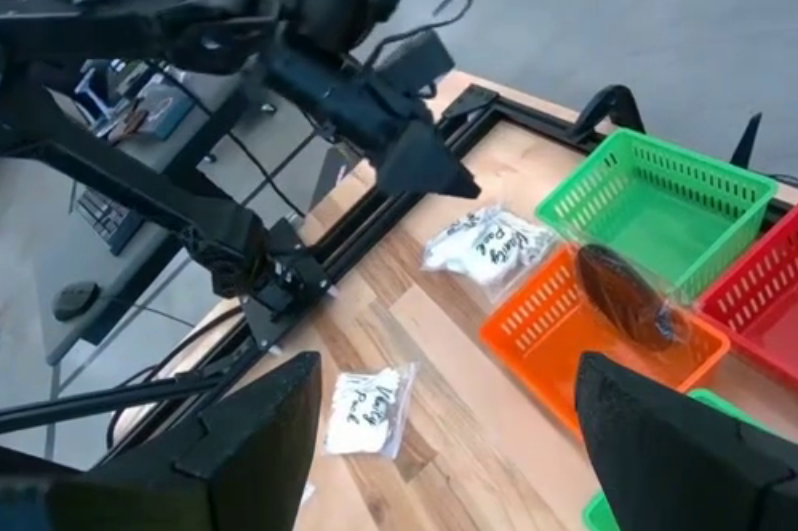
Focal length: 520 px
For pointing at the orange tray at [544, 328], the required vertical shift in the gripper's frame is down.
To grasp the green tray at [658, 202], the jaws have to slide right.
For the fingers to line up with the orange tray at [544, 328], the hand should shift 0.117 m right.
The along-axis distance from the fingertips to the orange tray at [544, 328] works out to 0.320 m.
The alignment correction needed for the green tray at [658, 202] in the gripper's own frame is 0.224 m right and 0.039 m down.
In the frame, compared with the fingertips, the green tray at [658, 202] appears higher.
